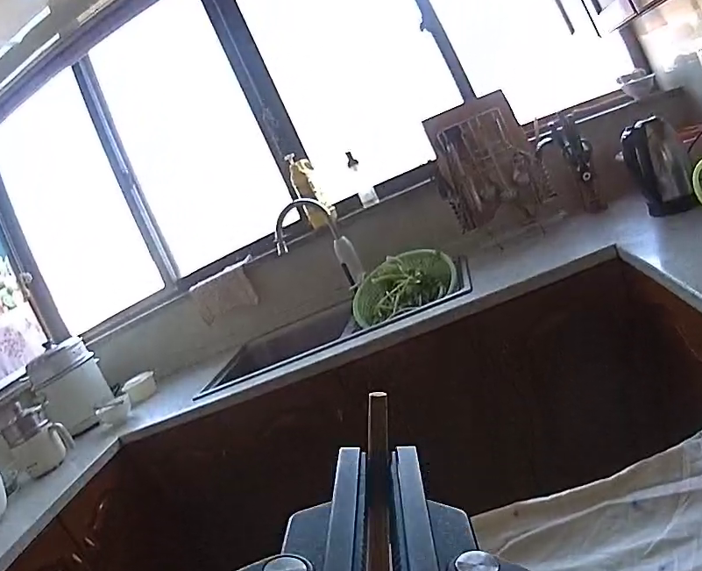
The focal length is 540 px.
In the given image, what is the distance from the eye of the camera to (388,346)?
1235 millimetres

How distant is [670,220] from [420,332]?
0.630m

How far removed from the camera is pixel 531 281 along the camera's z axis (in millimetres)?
1145

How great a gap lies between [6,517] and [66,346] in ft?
2.349

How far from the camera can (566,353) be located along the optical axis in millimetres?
1169

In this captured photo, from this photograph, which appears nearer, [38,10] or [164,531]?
[164,531]

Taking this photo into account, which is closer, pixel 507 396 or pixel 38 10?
pixel 507 396

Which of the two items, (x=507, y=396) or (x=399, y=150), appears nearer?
(x=507, y=396)

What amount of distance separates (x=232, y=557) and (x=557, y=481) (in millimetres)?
982

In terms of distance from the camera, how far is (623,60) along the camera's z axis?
160.9 centimetres

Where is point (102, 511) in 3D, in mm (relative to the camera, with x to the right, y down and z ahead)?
(-678, 595, 1253)

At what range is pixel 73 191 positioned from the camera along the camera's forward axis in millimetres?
2100

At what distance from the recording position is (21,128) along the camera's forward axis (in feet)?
6.804

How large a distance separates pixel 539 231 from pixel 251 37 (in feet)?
4.098

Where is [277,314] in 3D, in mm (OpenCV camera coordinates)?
(-252, 98, 1840)

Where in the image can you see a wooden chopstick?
(378,424)

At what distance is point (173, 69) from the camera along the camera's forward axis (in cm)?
193.6

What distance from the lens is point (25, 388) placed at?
166.4 cm
